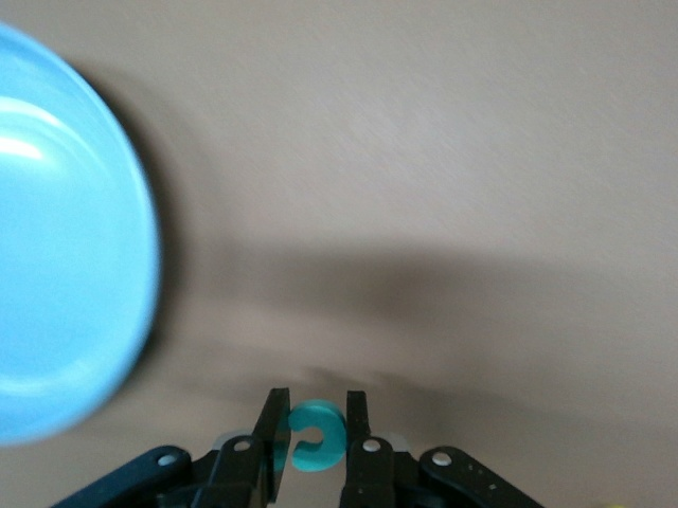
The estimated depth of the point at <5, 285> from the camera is 0.214 metres.
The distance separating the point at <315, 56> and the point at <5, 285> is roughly 0.197 metres.
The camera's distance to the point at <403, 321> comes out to 0.194 metres.
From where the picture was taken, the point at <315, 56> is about 0.185 metres away.
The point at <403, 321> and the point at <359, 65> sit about 0.119 metres from each other.
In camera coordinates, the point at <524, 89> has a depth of 0.175 metres.
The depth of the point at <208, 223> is 0.200 metres.
